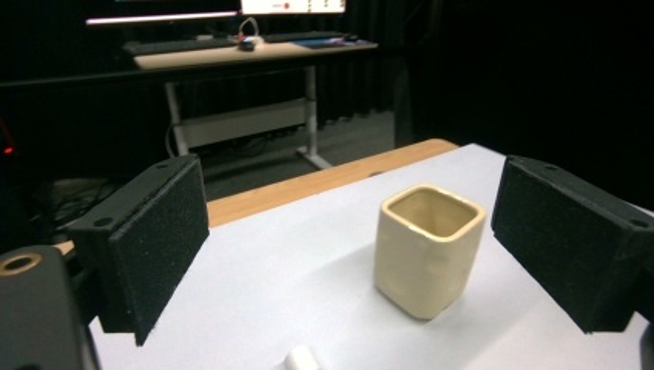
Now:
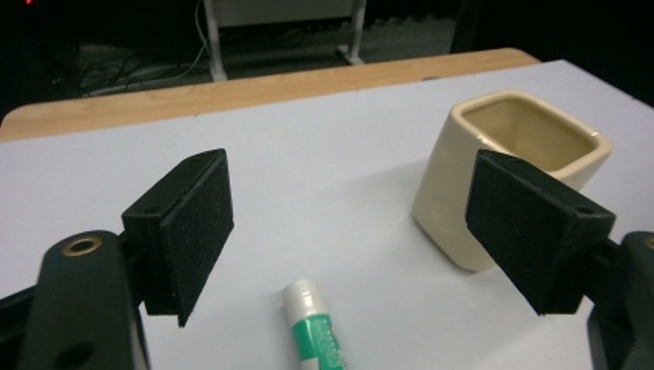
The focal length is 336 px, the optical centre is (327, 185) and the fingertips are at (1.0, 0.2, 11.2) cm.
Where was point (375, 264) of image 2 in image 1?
[352, 328]
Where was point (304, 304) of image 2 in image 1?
[301, 368]
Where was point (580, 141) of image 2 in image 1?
[468, 211]
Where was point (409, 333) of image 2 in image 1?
out of view
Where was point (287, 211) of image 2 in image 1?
[276, 299]
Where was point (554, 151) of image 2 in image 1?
[459, 220]
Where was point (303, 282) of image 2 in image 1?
[298, 350]
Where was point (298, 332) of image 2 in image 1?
out of view
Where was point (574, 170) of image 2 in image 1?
[463, 233]
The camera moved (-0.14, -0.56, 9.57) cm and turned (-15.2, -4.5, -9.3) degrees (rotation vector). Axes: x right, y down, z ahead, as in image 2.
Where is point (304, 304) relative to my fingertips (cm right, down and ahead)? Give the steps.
Match in image 1: (301, 368)
Lens distortion: small
Corrected for the turn = (301, 368) rotated by (15.2, 4.5, 9.3) degrees = (309, 261)
Shift in y = 261 - 304 = -43 px
Pixels from centre = 261 - 185 = 76 px
Depth = (focal length * move down - pixels from centre * move ahead) / shift = (336 * (-0.56) - 76 * 9.57) / (-43) = (-188.16 - 727.32) / (-43) = -915.48 / (-43) = 21.3 cm
Right of the camera = (x - centre x) * depth / focal length = (304 - 327) * 21.3 / 336 = -1.5 cm
Down from the camera = (y - centre y) * depth / focal length = (304 - 185) * 21.3 / 336 = 7.5 cm
Offset = (right, down, depth) - fingertips = (-1.5, 7.5, 21.3) - (1.0, 0.2, 11.2) = (-2.5, 7.3, 10.1) cm
Would closing now pinch that exact spot? no
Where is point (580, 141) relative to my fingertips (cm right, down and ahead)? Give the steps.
Match in image 1: (468, 211)
Lens distortion: small
Corrected for the turn = (468, 211) rotated by (15.2, 4.5, 9.3) degrees = (502, 147)
Shift in x = 502 - 580 = -78 px
Pixels from centre = 502 - 327 = 175 px
Depth = (focal length * move right - pixels from centre * move ahead) / shift = (336 * (-0.14) - 175 * 9.57) / (-78) = (-47.04 - 1674.75) / (-78) = -1721.79 / (-78) = 22.1 cm
Right of the camera: about 16.9 cm
Down from the camera: about -3.0 cm
Offset = (right, down, depth) - fingertips = (16.9, -3.0, 22.1) - (1.0, 0.2, 11.2) = (15.9, -3.2, 10.9) cm
Would closing now pinch that exact spot? no
